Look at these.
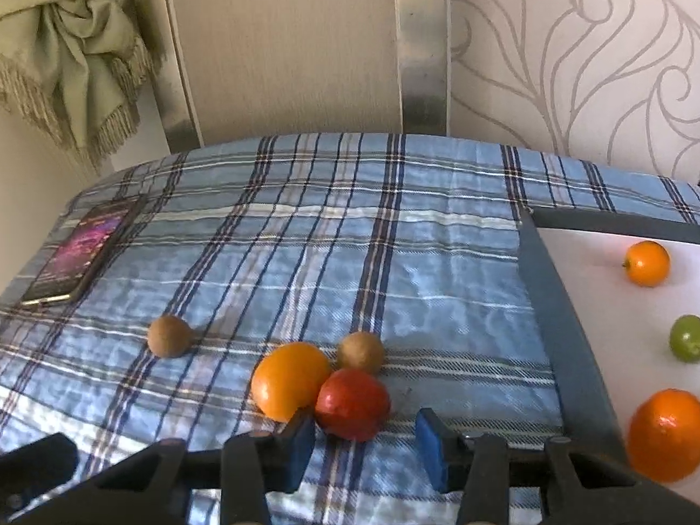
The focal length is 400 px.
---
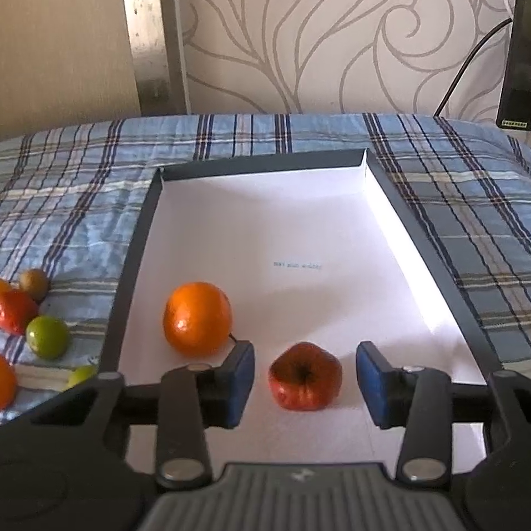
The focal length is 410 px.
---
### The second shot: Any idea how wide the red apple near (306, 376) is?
3.3 cm

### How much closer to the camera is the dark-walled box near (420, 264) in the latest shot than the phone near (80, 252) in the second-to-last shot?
5.5 cm

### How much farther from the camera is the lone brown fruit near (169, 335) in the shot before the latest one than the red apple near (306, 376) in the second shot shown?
3.0 cm

